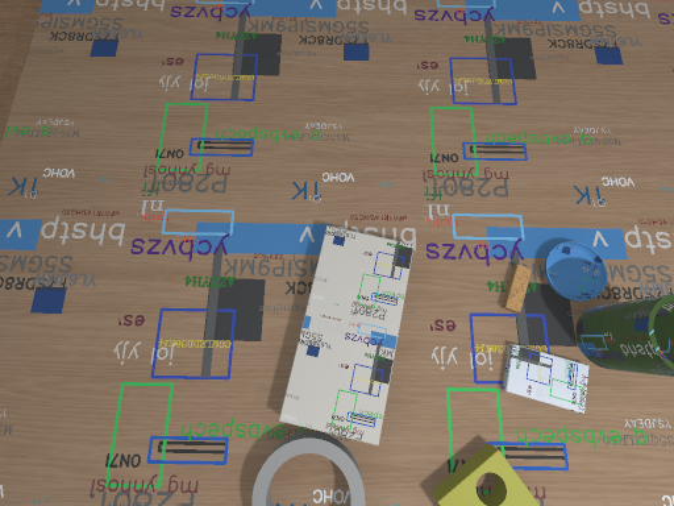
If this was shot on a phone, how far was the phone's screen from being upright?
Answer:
75°
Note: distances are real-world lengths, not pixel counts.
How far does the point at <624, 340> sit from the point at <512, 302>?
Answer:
9.5 centimetres
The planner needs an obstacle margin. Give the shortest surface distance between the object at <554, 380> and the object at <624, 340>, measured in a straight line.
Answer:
0.8 centimetres
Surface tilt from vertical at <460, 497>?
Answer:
90°
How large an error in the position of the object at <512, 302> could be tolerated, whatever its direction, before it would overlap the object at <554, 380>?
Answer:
3.4 centimetres
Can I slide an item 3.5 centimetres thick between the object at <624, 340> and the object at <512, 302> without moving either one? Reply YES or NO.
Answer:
YES
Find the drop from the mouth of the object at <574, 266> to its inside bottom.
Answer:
1.0 centimetres
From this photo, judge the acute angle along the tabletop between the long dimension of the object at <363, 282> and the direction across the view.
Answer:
77°
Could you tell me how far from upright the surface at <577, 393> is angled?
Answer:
90°
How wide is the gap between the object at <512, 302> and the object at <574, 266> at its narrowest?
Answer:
1.3 centimetres
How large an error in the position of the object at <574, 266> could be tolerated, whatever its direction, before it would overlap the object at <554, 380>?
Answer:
6.2 centimetres
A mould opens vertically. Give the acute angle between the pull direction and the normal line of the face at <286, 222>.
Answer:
0°
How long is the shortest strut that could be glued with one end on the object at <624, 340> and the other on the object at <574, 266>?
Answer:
1.0 centimetres
